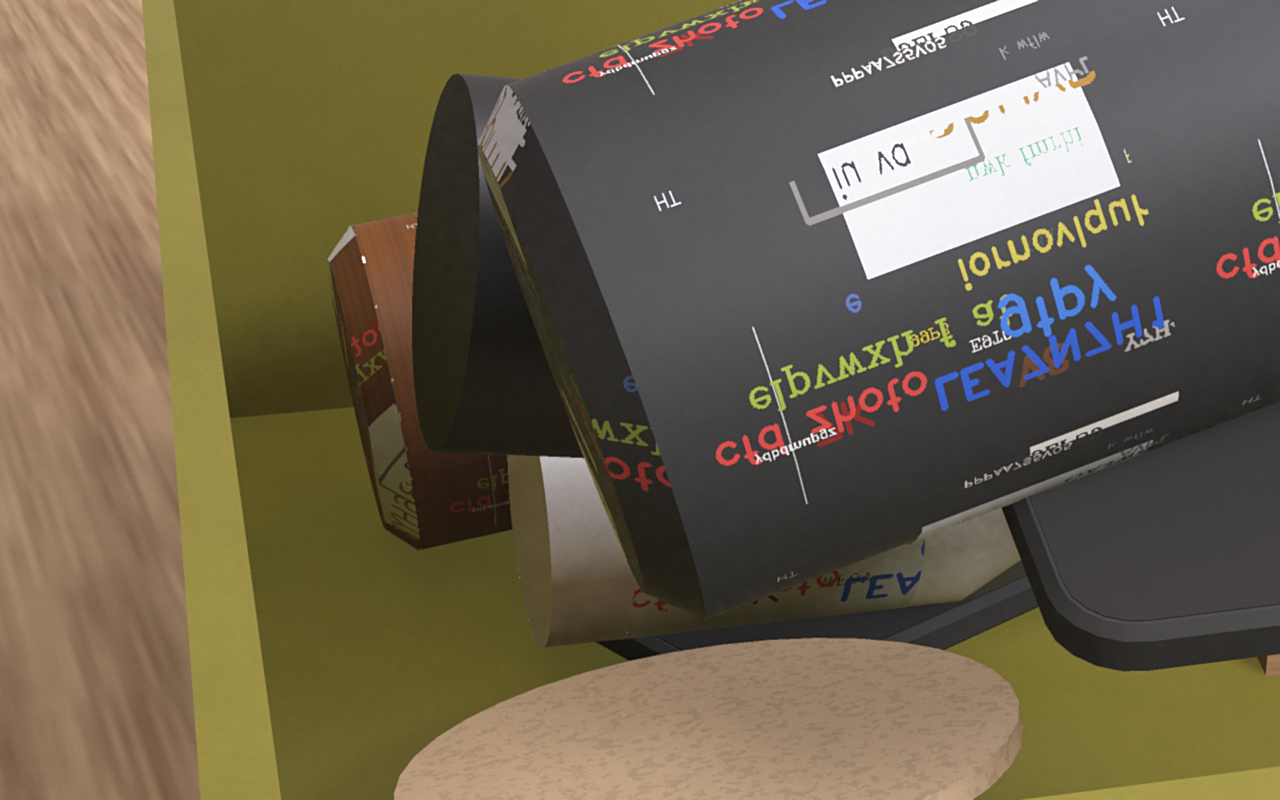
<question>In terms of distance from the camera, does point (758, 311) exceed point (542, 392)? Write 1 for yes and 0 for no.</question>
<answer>0</answer>
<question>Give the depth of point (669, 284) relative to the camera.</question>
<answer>266 millimetres.</answer>
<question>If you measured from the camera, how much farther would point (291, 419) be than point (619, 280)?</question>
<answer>298 millimetres.</answer>
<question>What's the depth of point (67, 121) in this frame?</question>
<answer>846 millimetres.</answer>
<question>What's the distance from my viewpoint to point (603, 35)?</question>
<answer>550 millimetres.</answer>
